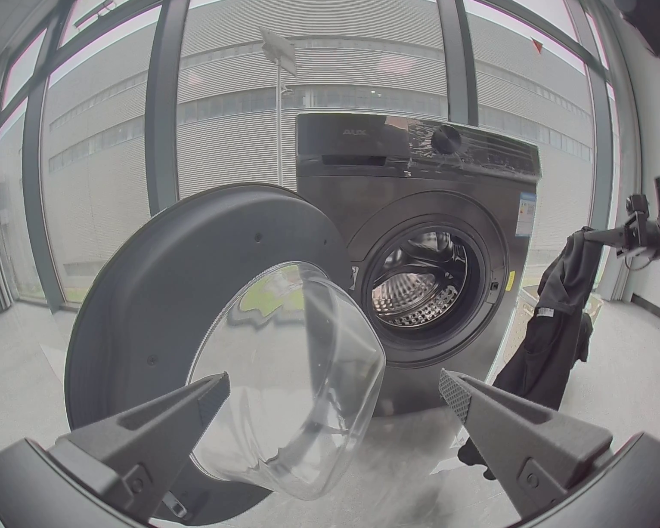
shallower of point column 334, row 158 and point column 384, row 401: Point column 334, row 158
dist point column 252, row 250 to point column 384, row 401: 63.5 centimeters
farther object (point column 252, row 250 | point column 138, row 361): Point column 252, row 250
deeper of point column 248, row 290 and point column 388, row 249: Point column 388, row 249
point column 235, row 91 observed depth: 87.4 centimeters
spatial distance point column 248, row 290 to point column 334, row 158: 30.4 centimeters
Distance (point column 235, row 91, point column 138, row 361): 123.1 centimeters
